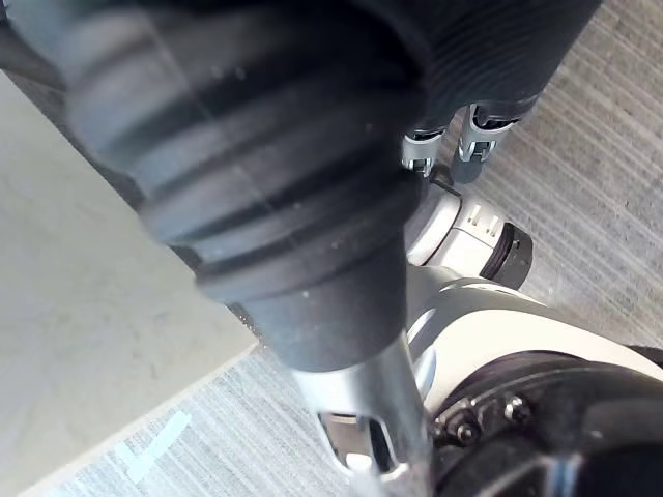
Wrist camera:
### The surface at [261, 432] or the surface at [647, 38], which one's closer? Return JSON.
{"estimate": "surface at [647, 38]"}

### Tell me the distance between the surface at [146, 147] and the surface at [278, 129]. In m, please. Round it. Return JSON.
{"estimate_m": 0.02}

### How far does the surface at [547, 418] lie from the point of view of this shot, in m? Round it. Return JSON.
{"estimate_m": 0.08}

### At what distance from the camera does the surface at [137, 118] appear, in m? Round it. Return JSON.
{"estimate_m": 0.05}

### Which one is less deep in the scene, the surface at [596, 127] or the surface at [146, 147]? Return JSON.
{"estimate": "surface at [146, 147]"}

